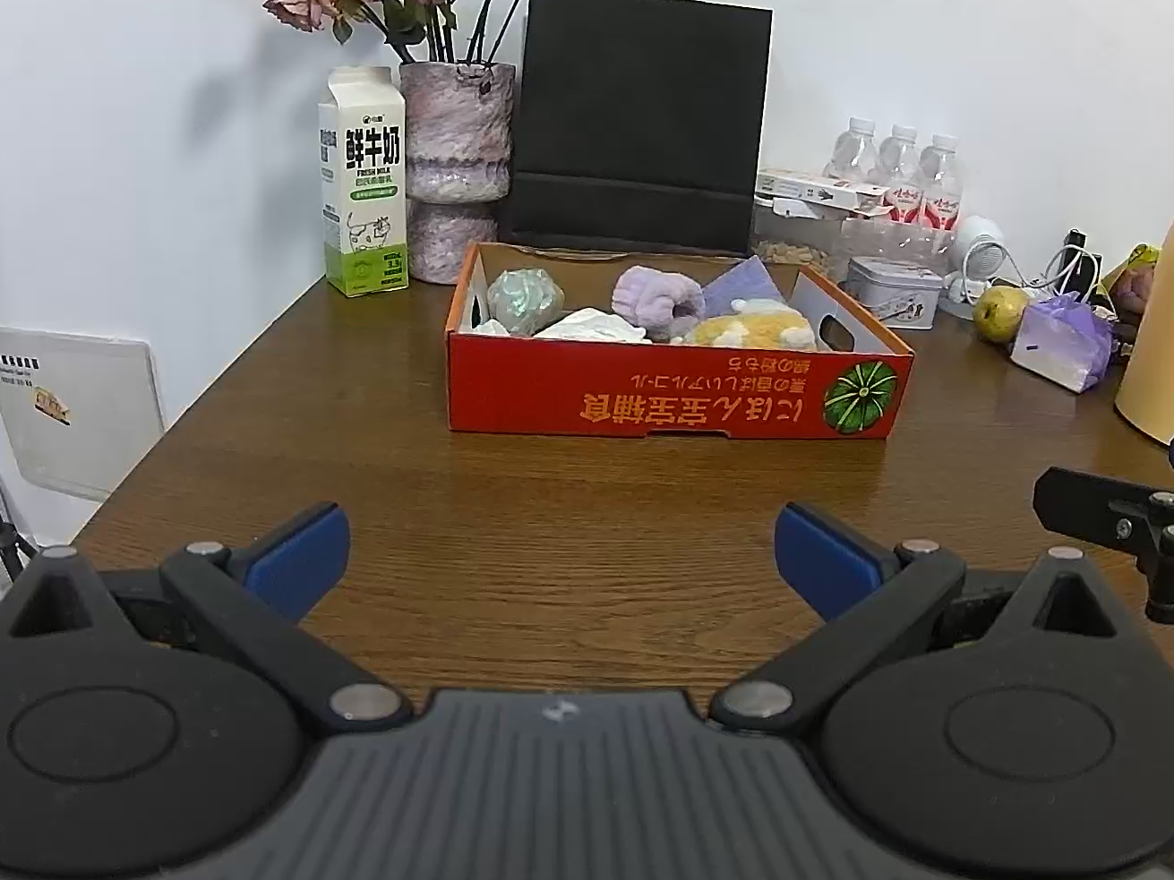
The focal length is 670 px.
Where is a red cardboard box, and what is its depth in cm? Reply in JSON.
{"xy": [678, 387], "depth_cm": 42.8}
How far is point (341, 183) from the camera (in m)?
0.617
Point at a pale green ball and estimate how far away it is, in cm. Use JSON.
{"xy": [523, 298], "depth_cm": 57.2}
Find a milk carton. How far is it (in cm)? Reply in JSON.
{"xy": [364, 185], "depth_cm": 63.1}
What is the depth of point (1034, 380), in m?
0.586
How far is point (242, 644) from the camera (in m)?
0.066
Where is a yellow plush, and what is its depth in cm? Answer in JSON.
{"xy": [754, 328], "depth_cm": 47.3}
